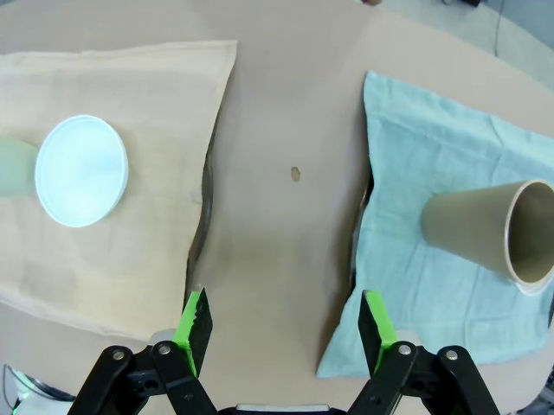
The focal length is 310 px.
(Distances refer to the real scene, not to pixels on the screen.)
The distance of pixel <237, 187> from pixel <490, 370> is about 48 centimetres.
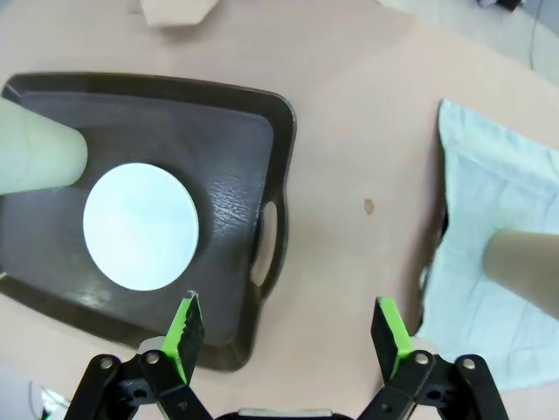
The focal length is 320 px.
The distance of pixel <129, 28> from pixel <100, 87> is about 8 centimetres.
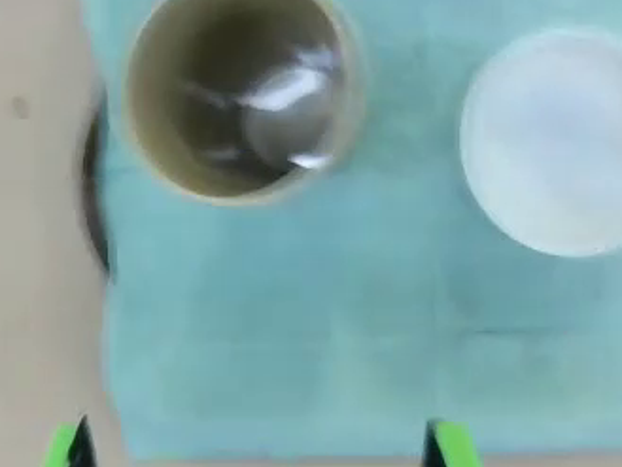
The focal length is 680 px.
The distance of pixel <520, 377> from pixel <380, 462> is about 10 centimetres.
